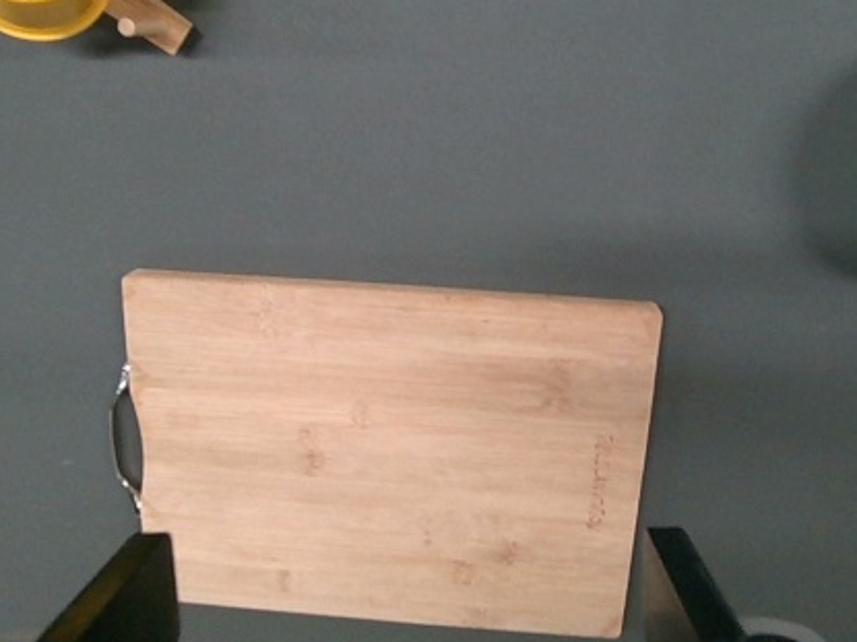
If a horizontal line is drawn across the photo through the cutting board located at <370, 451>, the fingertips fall below it.
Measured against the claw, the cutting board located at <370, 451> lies left.
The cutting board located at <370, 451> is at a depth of 51.3 cm.
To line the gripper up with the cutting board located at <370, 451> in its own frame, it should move 4.9 cm to the left and 7.8 cm down.
